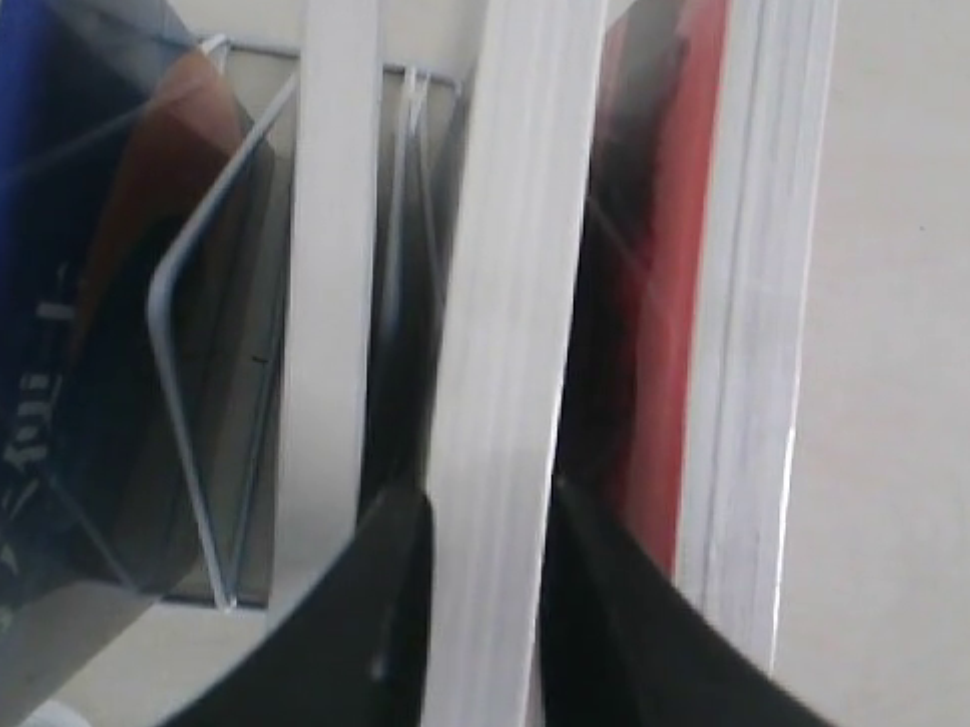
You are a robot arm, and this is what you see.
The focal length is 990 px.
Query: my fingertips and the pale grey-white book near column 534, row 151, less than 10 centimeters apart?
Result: Yep
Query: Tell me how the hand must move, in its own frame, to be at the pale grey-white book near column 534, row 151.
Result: Right by 0.6 centimeters / up by 4.2 centimeters / forward by 3.5 centimeters
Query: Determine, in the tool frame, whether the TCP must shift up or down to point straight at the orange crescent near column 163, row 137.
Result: Up
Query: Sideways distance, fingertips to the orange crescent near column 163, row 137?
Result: Left by 7.0 centimeters
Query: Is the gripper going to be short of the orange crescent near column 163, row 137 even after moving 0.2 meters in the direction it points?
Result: Nope
